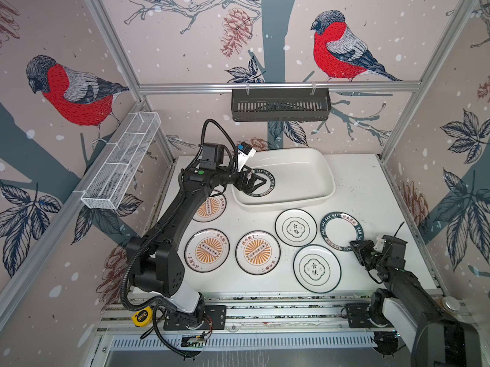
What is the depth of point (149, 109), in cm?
102.0
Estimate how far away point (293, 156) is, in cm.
118.2
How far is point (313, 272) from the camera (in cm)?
84.2
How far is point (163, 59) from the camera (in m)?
0.893
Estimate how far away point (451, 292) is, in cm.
82.8
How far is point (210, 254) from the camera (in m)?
0.886
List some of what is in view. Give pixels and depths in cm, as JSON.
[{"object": "white wire mesh basket", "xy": [106, 190], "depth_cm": 71.2}, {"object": "yellow tape measure", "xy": [143, 317], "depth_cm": 73.4}, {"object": "black hanging wire shelf", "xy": [258, 105], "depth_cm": 95.7}]
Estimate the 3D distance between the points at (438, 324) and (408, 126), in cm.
90.5
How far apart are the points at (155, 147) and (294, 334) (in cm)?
103.2
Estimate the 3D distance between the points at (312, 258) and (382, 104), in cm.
76.9
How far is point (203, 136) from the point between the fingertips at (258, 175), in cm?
24.7
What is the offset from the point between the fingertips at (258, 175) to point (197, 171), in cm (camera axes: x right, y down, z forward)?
-15.9, -0.9, -20.1
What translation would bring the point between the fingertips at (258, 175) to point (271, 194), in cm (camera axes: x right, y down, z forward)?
5.5, 8.8, 25.7
